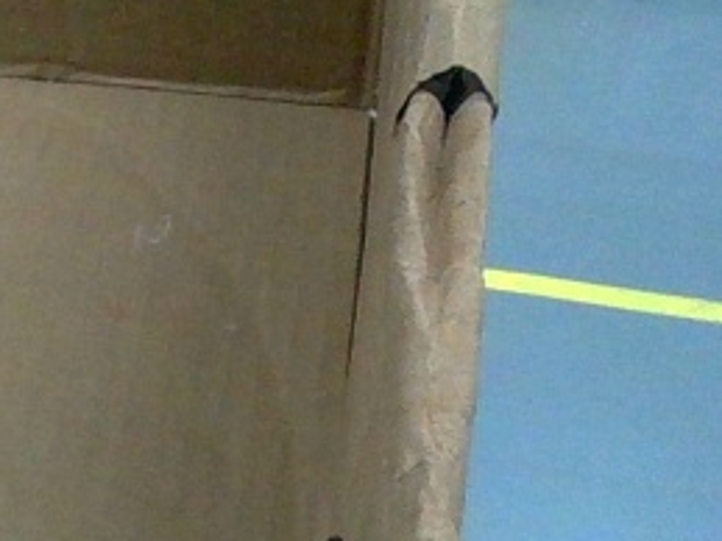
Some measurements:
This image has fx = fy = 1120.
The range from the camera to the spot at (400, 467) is 7 cm.
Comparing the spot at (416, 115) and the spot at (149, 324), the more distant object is the spot at (149, 324).
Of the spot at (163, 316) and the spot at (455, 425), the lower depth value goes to the spot at (455, 425).
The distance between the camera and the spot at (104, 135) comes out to 33 cm.
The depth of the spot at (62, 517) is 26 cm.
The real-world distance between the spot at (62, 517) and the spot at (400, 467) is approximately 21 cm.
